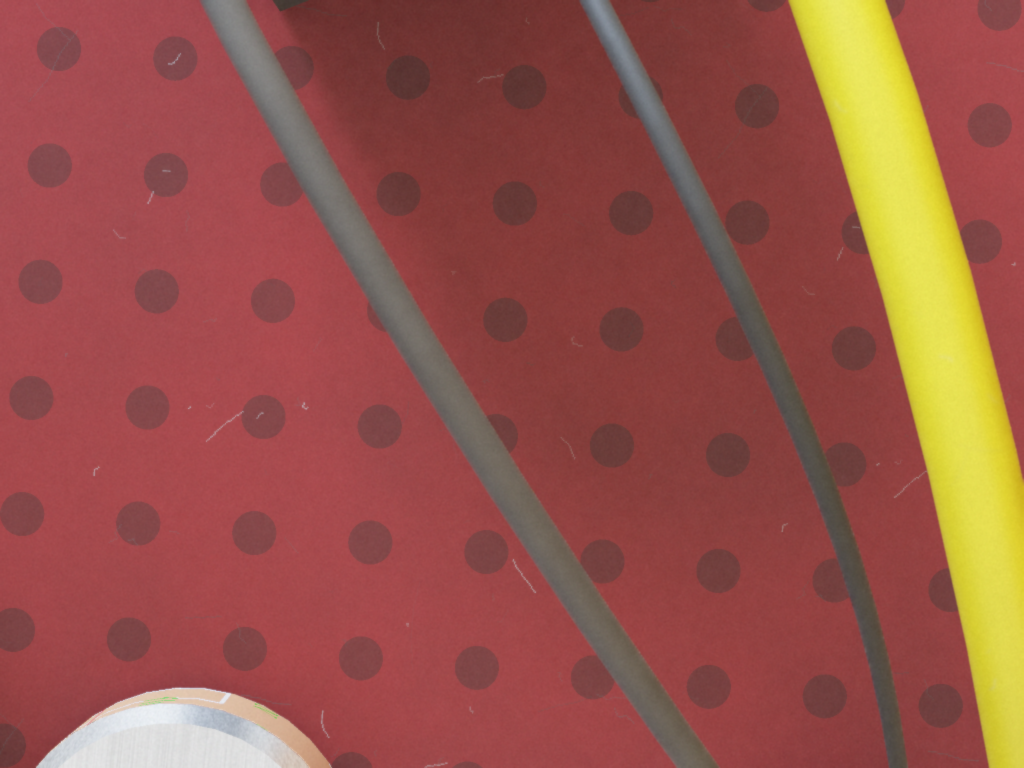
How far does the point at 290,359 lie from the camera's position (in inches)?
23.59

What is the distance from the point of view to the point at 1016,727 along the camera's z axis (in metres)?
0.333

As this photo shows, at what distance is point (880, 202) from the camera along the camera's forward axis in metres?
0.322

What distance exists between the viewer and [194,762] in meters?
0.565

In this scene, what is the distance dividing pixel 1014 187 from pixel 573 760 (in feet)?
0.595

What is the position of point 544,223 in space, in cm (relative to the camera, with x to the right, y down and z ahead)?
(0.8, -4.0, 59.9)

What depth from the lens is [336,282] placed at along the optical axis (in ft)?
1.965

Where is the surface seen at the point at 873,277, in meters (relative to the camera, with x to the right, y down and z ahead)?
(0.091, -0.027, 0.599)

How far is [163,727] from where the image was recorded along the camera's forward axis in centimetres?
56.5

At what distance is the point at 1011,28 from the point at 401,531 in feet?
0.650

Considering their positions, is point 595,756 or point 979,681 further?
point 595,756

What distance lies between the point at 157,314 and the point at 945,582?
209 mm

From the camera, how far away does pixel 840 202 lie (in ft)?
1.964

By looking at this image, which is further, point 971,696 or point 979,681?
point 971,696

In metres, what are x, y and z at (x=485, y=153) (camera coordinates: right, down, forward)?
(-0.007, -0.058, 0.598)

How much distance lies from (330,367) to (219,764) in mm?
103

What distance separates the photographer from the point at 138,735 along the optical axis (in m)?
0.565

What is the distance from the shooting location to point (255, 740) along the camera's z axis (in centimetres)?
56.7

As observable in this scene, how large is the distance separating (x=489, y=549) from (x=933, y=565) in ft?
0.366
